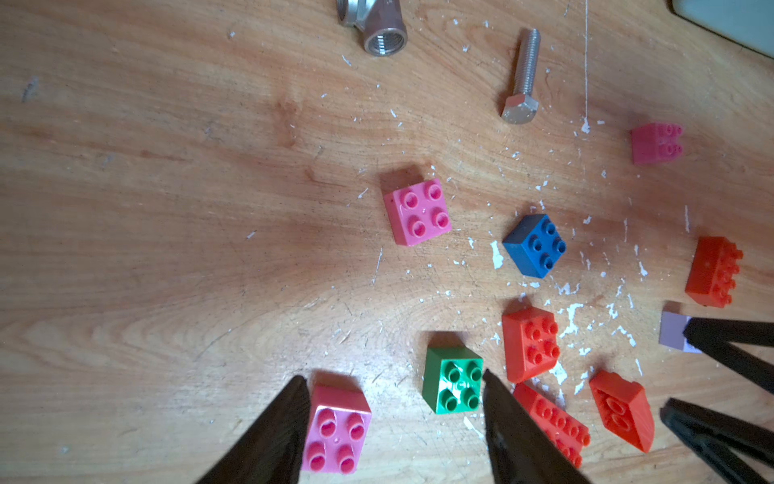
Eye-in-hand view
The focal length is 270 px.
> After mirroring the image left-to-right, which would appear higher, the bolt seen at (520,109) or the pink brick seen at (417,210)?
the bolt
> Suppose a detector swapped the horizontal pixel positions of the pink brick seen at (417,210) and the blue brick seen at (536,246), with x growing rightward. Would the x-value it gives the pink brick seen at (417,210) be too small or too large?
too large
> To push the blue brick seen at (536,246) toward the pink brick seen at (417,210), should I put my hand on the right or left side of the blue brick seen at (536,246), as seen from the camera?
right
